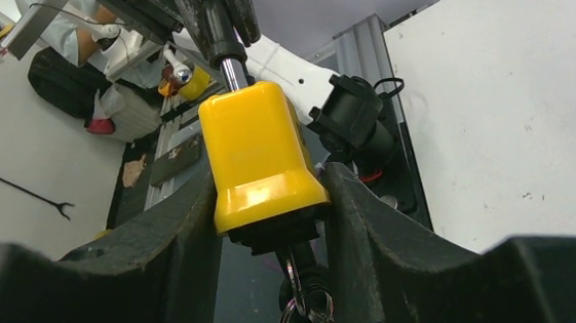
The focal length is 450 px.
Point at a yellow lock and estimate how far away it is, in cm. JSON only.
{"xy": [266, 182], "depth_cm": 10.6}
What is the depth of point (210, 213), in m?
0.110
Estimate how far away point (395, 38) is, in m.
0.741
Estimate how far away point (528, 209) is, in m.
0.468
